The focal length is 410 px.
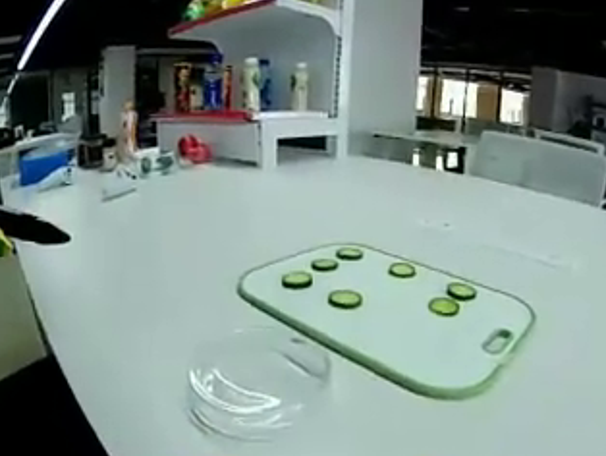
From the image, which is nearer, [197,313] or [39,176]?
[197,313]

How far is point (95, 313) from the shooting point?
1.255ft

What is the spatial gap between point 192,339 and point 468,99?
20.510 ft

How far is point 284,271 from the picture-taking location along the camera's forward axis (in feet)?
1.55

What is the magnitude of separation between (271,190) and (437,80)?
569.2cm

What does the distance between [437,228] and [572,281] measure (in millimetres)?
249

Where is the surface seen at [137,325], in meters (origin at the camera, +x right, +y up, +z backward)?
(-0.162, -0.091, -0.365)

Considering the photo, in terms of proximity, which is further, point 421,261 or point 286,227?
point 286,227

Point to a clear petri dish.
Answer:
[257, 383]

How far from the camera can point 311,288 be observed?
43.0cm

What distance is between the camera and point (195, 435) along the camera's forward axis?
0.23 m

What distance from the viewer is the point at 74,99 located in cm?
590.0

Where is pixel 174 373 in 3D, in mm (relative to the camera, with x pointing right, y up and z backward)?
(-104, -113, -296)

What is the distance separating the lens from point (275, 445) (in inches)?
8.99

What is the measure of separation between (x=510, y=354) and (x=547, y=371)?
1.48 inches

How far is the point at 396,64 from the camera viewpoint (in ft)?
10.98

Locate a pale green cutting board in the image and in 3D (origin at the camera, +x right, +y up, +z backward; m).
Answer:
(390,315), at (0.083, -0.083, -0.374)

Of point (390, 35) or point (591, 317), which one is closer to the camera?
point (591, 317)

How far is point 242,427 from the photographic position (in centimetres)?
24.2
